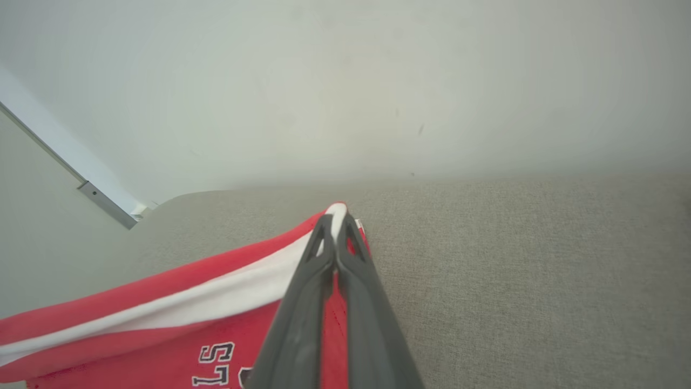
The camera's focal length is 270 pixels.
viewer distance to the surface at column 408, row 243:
26 cm
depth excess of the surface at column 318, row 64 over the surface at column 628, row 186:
19 cm
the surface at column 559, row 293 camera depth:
18 cm
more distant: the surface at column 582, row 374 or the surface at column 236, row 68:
The surface at column 236, row 68
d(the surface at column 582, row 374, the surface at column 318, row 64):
48 cm
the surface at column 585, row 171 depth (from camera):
40 cm
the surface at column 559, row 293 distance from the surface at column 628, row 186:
15 cm
